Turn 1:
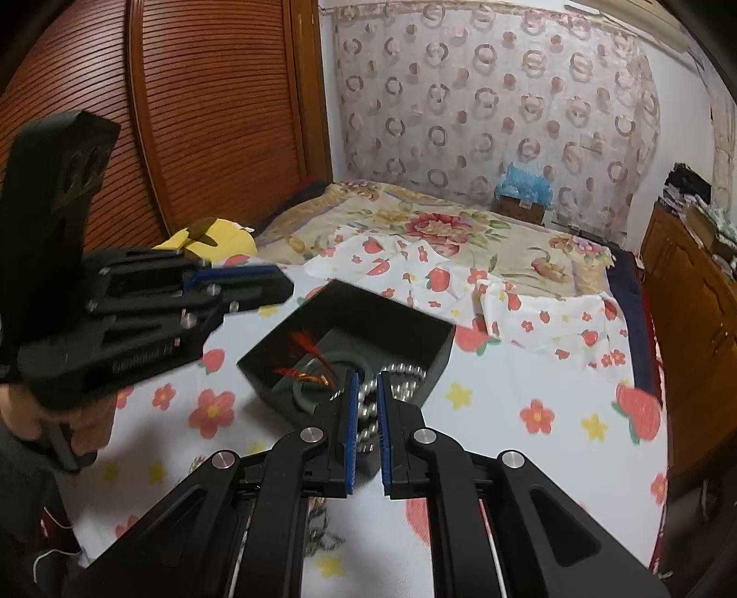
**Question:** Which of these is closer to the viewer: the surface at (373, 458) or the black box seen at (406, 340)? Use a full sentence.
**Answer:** The surface at (373, 458) and the black box seen at (406, 340) differ in depth, and the closer of them is the surface at (373, 458).

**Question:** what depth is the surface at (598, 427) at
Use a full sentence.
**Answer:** The distance from the camera to the surface at (598, 427) is 18.3 centimetres.

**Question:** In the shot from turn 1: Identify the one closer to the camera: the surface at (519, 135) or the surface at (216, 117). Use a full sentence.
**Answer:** Of the surface at (519, 135) and the surface at (216, 117), the lower depth value goes to the surface at (216, 117).

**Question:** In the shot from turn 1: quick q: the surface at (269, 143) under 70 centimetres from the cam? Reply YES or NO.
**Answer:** NO

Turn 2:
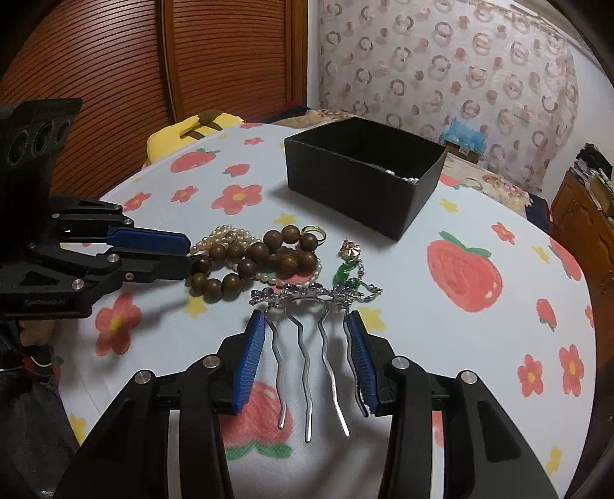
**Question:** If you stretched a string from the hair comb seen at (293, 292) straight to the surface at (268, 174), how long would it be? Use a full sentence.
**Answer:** In the real scene, the hair comb seen at (293, 292) and the surface at (268, 174) are separated by 18.0 centimetres, point to point.

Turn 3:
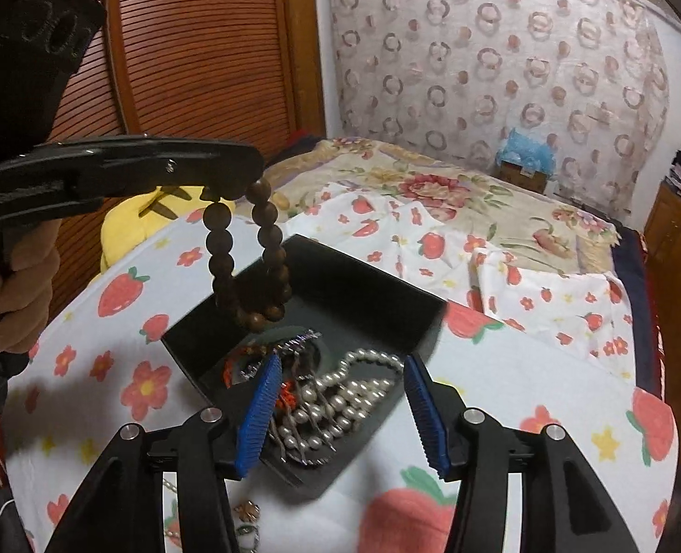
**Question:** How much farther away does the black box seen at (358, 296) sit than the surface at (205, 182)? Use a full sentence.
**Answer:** The depth offset of the black box seen at (358, 296) relative to the surface at (205, 182) is 10.0 centimetres.

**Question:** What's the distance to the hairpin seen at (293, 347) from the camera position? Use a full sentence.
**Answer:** The hairpin seen at (293, 347) appears at a camera distance of 17.7 centimetres.

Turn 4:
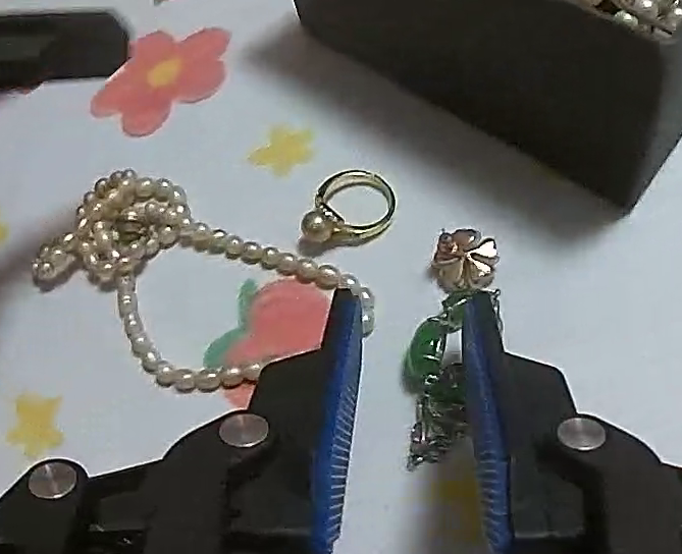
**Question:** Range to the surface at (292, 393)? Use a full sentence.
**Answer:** The surface at (292, 393) has a depth from the camera of 9.8 centimetres.

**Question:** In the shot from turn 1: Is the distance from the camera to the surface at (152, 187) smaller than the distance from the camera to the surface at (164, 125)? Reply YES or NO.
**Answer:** NO

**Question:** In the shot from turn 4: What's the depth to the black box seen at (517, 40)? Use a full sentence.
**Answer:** The depth of the black box seen at (517, 40) is 13.0 centimetres.

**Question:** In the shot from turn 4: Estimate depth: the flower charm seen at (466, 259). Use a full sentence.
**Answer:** The z-distance from the camera to the flower charm seen at (466, 259) is 14.6 centimetres.

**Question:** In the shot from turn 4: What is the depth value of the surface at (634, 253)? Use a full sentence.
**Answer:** The surface at (634, 253) has a depth from the camera of 14.2 centimetres.

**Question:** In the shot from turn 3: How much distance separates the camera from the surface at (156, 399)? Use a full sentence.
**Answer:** From the lens, the surface at (156, 399) is about 17.8 centimetres away.

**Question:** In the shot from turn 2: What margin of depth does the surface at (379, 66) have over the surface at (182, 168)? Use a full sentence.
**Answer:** The extra depth of the surface at (379, 66) over the surface at (182, 168) is 112.6 centimetres.

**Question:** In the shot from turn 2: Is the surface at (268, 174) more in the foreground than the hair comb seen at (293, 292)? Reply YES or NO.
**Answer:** NO

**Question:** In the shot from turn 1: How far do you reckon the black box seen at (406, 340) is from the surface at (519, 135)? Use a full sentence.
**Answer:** The 3D distance between the black box seen at (406, 340) and the surface at (519, 135) comes to 186.4 centimetres.

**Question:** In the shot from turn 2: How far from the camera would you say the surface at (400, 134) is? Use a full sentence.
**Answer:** Relative to the camera, the surface at (400, 134) sits at a depth of 23.4 centimetres.

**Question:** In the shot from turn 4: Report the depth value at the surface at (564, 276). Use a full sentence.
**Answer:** From the lens, the surface at (564, 276) is about 14.4 centimetres away.

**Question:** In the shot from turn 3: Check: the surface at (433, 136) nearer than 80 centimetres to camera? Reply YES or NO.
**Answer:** NO

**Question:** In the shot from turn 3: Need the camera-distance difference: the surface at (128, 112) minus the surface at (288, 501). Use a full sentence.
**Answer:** Compared with the surface at (288, 501), the surface at (128, 112) is farther from the lens by 43.7 centimetres.

